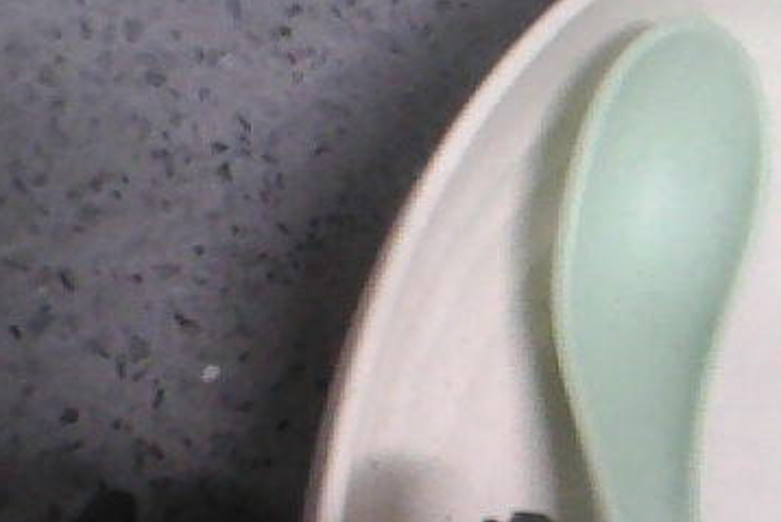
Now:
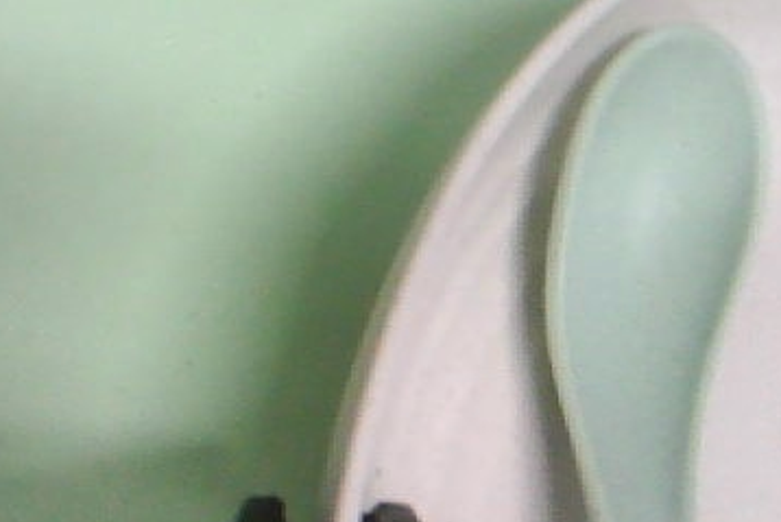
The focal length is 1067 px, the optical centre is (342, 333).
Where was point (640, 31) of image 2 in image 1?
moved
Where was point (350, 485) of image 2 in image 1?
moved
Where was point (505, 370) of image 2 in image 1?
moved
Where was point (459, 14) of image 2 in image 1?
out of view
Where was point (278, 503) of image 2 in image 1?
on the gripper
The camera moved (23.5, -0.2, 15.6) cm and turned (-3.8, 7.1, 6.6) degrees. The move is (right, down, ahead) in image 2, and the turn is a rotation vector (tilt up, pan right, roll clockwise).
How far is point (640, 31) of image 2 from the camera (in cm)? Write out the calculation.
Match in image 1: it moved, so can't triangulate
Depth ≈ 16.7 cm
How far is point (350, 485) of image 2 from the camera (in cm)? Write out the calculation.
Match in image 1: it moved, so can't triangulate
Depth ≈ 11.9 cm
